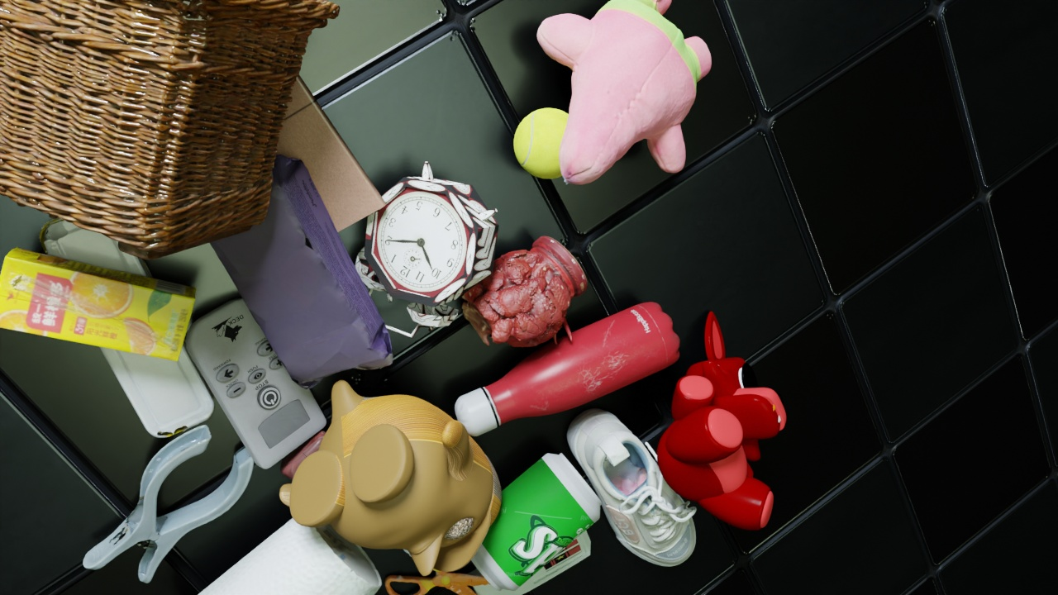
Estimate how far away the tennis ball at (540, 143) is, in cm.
71.4
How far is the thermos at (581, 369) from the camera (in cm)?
78.1
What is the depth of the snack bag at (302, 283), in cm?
64.9
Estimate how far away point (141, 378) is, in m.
0.634
